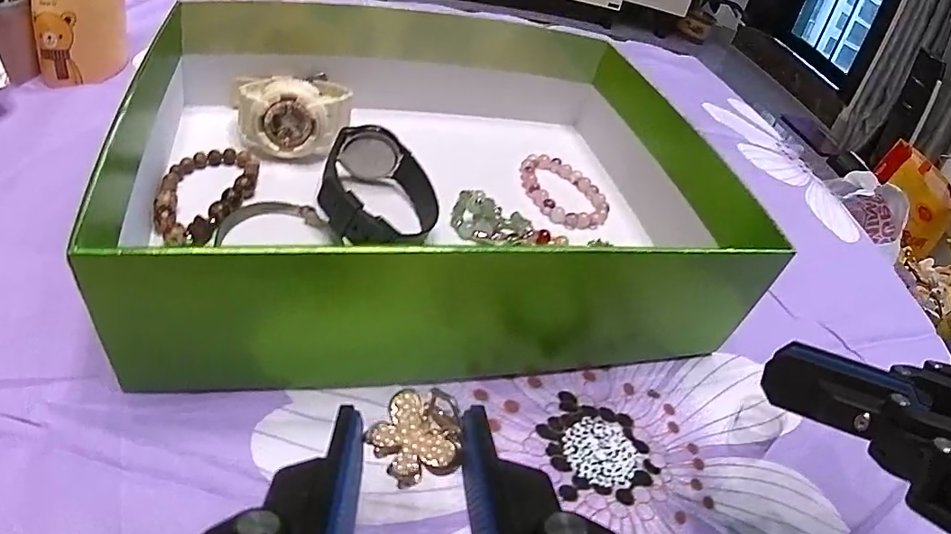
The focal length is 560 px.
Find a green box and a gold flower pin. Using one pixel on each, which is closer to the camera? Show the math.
Green box: at (428, 308), depth ~ 17.8 cm
Gold flower pin: at (411, 437), depth ~ 12.2 cm
Depths: 12.2 < 17.8
Closer: gold flower pin
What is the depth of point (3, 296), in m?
0.20
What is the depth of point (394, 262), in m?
0.16
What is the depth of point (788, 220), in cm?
37.4
